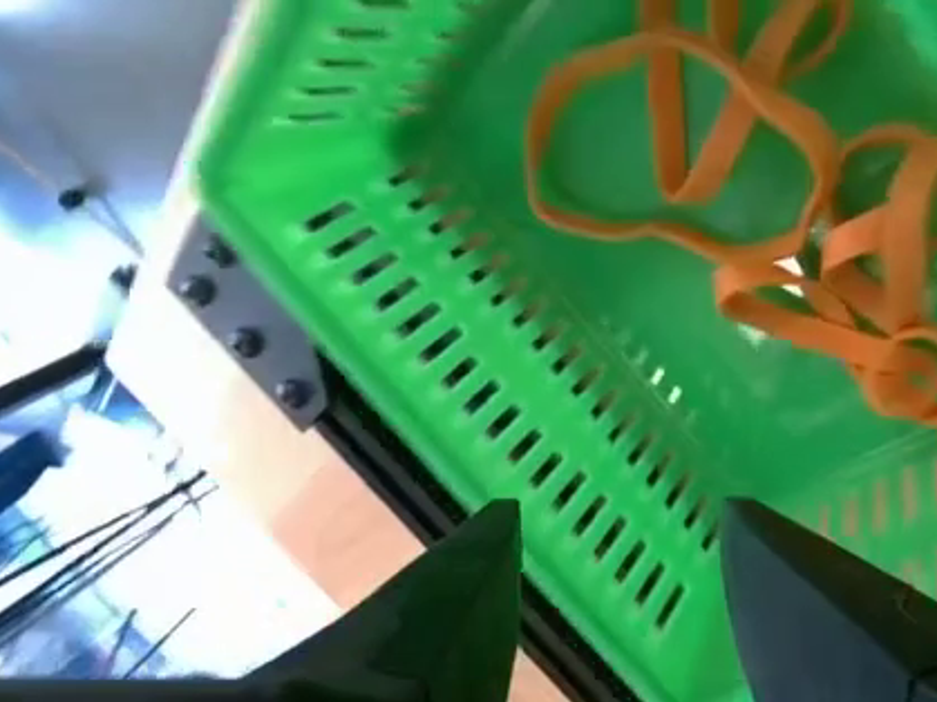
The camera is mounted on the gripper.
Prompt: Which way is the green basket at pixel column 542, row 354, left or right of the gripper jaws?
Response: Left

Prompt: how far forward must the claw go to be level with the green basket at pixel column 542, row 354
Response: Roughly 65 mm

